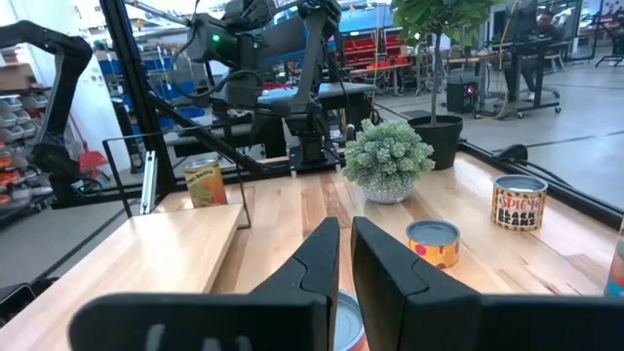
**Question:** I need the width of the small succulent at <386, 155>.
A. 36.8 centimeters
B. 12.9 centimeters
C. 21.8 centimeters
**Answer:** B. 12.9 centimeters

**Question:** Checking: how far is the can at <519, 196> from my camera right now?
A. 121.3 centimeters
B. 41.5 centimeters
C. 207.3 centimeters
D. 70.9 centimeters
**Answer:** B. 41.5 centimeters

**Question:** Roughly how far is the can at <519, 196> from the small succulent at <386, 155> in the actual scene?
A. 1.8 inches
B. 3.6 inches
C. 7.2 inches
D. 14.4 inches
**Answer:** C. 7.2 inches

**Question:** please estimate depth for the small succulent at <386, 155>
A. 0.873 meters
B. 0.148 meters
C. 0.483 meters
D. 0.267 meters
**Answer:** C. 0.483 meters

